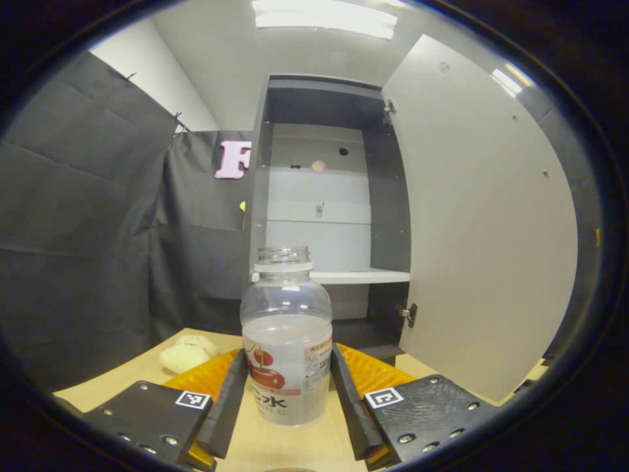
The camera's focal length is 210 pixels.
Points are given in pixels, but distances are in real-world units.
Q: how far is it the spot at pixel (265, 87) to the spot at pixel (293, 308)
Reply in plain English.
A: Just about 65.9 cm.
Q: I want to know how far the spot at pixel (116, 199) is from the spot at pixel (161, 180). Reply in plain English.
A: 43.6 cm or so.
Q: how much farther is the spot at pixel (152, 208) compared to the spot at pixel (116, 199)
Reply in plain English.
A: Roughly 29.9 cm farther from the camera.
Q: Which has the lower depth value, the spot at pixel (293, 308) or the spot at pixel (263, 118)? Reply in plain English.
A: Looks like the spot at pixel (293, 308).
